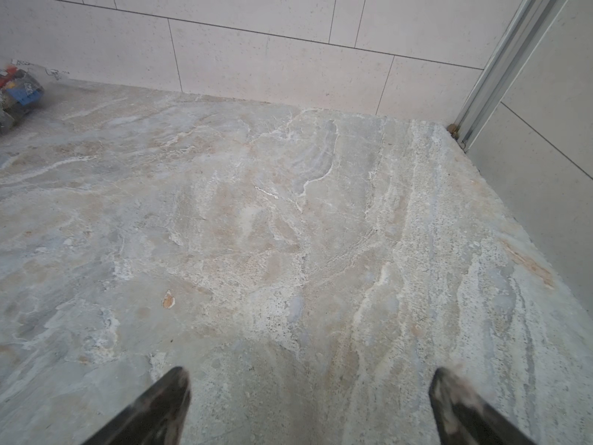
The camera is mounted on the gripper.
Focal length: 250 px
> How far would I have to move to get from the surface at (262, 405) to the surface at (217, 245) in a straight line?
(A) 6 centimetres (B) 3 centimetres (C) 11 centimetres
(C) 11 centimetres
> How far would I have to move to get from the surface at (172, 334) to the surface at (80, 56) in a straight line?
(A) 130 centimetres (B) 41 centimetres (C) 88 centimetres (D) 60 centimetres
(B) 41 centimetres
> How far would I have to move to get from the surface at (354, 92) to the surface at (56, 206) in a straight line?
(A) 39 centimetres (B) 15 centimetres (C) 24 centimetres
(A) 39 centimetres
